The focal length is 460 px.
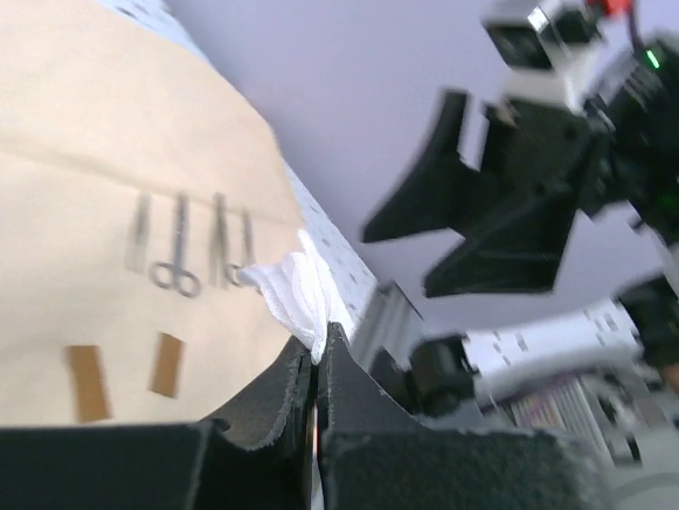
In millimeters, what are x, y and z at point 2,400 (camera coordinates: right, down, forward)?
(-220, 95, 299)

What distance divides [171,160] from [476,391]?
0.457m

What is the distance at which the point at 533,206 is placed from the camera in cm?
24.8

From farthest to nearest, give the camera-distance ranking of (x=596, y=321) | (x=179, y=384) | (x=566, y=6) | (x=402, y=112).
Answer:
(x=402, y=112) → (x=596, y=321) → (x=179, y=384) → (x=566, y=6)

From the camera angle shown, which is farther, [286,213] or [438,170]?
[286,213]

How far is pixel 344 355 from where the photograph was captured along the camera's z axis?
11.1cm

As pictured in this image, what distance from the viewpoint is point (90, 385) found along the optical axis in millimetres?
347

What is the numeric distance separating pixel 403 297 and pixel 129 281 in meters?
0.564

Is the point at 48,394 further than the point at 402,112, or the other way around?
the point at 402,112

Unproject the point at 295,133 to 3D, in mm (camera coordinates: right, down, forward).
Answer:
(-79, -216, 812)

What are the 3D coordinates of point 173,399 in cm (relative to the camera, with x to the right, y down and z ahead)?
(-14.3, 12.5, 39.5)

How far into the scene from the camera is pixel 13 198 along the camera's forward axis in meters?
0.375

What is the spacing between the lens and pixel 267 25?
29.65 inches

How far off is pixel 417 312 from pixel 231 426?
2.785 feet

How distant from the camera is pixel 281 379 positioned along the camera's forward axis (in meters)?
0.095

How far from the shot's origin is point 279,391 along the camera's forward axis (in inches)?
3.50

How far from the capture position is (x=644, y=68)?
0.274m

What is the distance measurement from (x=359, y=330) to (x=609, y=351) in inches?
13.34

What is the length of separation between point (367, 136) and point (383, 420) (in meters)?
0.745

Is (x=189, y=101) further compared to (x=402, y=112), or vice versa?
(x=402, y=112)

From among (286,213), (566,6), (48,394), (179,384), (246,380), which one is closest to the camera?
(566,6)

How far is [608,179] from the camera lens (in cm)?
30.4

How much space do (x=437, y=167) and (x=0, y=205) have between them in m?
0.342
